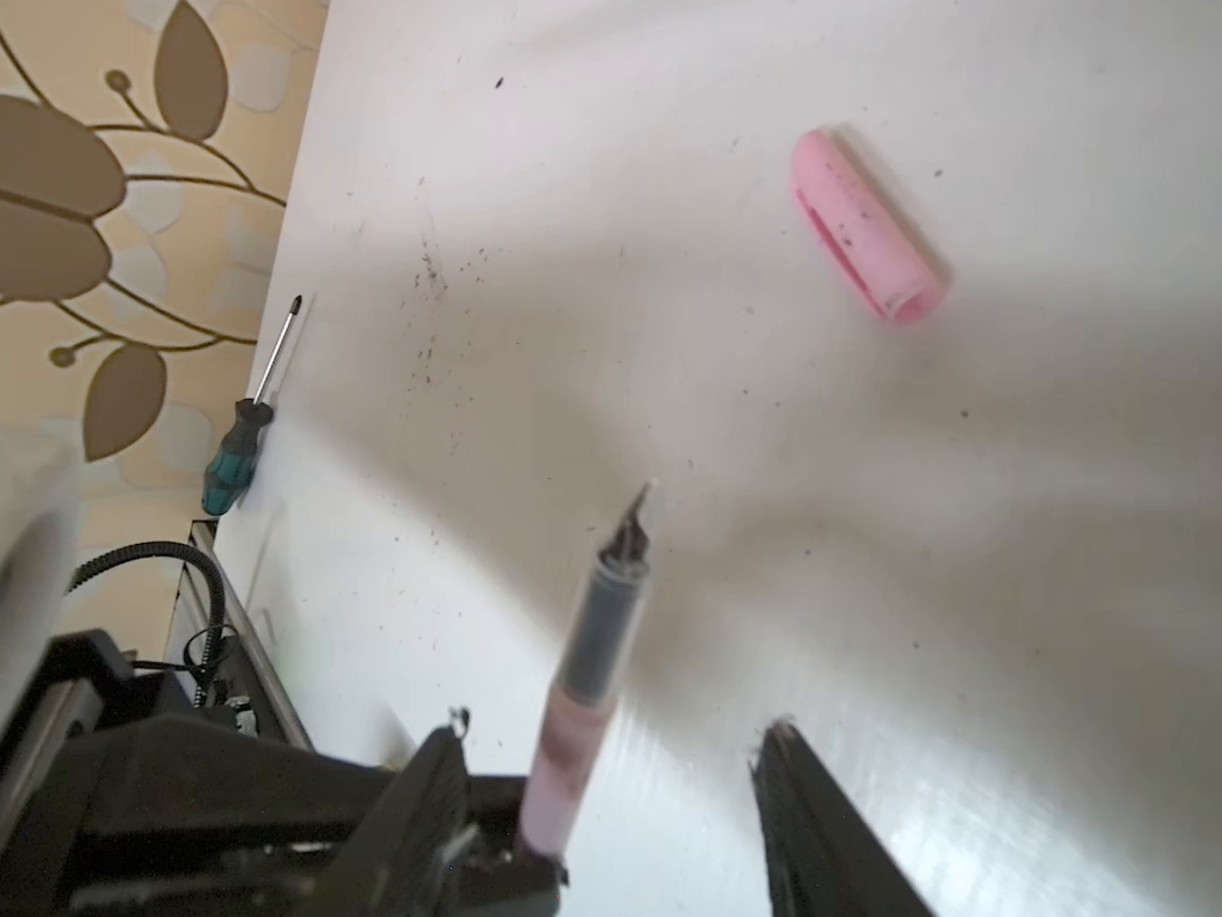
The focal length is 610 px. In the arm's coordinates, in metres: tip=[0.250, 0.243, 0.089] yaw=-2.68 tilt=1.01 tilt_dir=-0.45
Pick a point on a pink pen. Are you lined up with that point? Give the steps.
Pink pen: pixel (611, 605)
Where the gripper would land if lowered straight down: (833, 698)
Offset right in the picture ≈ 0.008 m, after correcting for the viewing angle (in raw pixels, the point is left of the landing spot)
Offset up in the picture ≈ 0.022 m
Picture right, in the arm's axes = (cos(yaw), sin(yaw)) = (cos(-2.68), sin(-2.68)) = (-0.895, -0.445)
Picture up, in the arm's axes = (-sin(yaw), cos(yaw)) = (0.445, -0.895)
Move = offset right · picture right + offset up · picture up = 0.008 · (-0.895, -0.445) + 0.022 · (0.445, -0.895) = (0.003, -0.023) m
Target = tip + move = (0.250, 0.243) + (0.003, -0.023) = (0.253, 0.220) m
Distance to move = √(0.003² + (-0.023)²) = 0.023 m
Lined up (within 0.02 m)? 0.023 ≥ 0.02, so no
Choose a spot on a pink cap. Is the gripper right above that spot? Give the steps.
Pink cap: pixel (889, 273)
Where the gripper would land if lowered straight down: (833, 698)
Offset right in the picture ≈ 0.030 m
Offset up in the picture ≈ 0.092 m
Picture right, in the arm's axes = (cos(yaw), sin(yaw)) = (cos(-2.68), sin(-2.68)) = (-0.895, -0.445)
Picture up, in the arm's axes = (-sin(yaw), cos(yaw)) = (0.445, -0.895)
Move = offset right · picture right + offset up · picture up = 0.030 · (-0.895, -0.445) + 0.092 · (0.445, -0.895) = (0.014, -0.096) m
Target = tip + move = (0.250, 0.243) + (0.014, -0.096) = (0.264, 0.147) m
Distance to move = √(0.014² + (-0.096)²) = 0.097 m
Lined up (within 0.02 m)? 0.097 ≥ 0.02, so no
